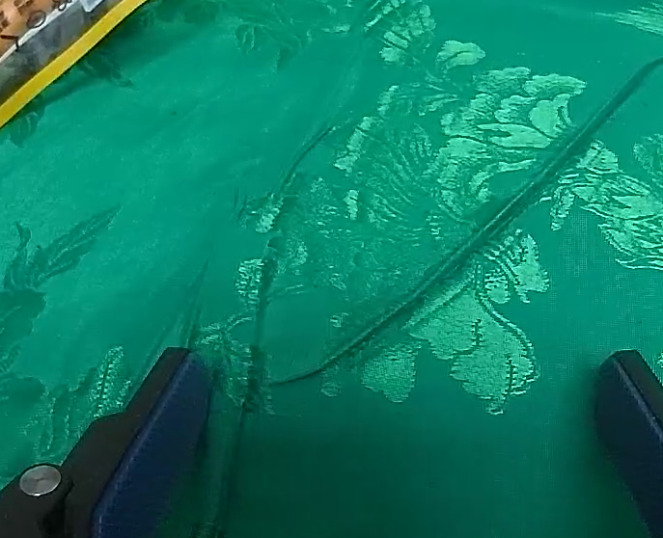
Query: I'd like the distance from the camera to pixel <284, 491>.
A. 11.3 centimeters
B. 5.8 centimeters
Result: A
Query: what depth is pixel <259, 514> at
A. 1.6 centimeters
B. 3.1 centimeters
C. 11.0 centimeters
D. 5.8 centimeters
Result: C
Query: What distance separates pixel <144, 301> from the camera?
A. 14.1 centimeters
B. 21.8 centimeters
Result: A
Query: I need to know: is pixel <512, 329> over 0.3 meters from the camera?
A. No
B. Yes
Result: A
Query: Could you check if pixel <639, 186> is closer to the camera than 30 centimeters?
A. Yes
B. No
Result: A
